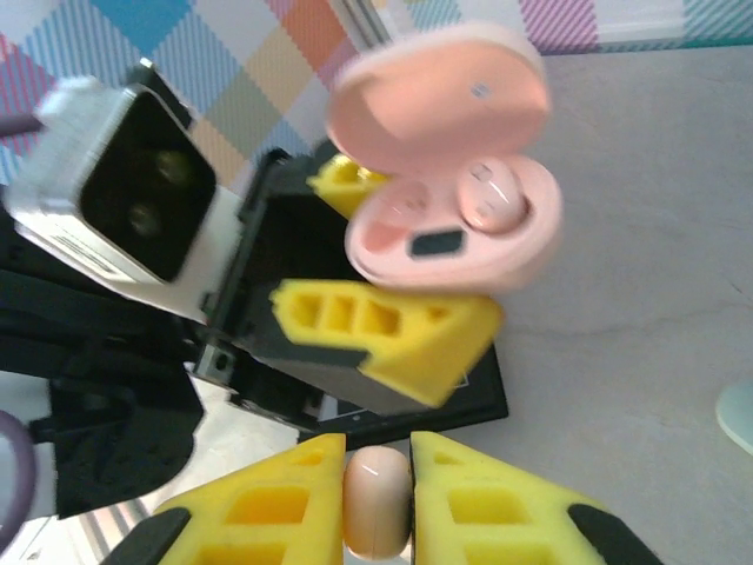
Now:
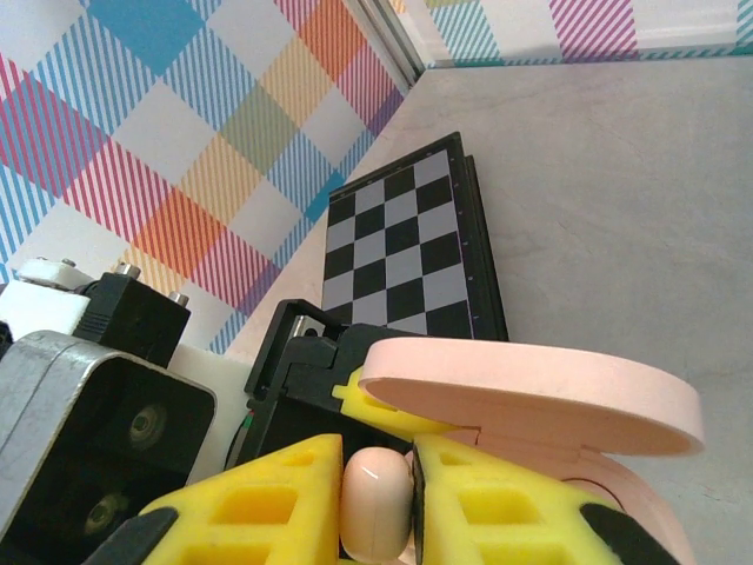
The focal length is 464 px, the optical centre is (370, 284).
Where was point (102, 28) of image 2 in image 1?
[92, 8]
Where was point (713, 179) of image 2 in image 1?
[665, 154]
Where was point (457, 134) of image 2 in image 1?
hidden
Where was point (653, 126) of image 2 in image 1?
[613, 110]
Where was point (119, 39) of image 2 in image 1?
[108, 18]
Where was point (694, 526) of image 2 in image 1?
[651, 450]
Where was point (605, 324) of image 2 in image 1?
[572, 283]
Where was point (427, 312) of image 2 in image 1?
hidden
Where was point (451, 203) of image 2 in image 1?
hidden
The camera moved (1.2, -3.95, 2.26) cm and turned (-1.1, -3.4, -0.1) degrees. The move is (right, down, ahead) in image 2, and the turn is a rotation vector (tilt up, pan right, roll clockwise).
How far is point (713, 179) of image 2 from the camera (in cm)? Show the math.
Match in image 1: (665, 154)
Lens distortion: small
Without the rotation = (665, 154) rotated by (1.1, 3.4, 0.1) degrees = (707, 139)
Parallax in y = 139 - 179 = -40 px
Pixels from centre = 139 - 284 = -145 px
Depth = (focal length * move down - pixels from centre * move ahead) / parallax = (464 * (-3.95) - (-145) * 2.26) / (-40) = (-1832.8 - (-327.7)) / (-40) = -1505.1 / (-40) = 37.6 cm
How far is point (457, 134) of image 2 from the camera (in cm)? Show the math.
Match in image 1: hidden, so can't triangulate
Estimated depth: about 51.4 cm
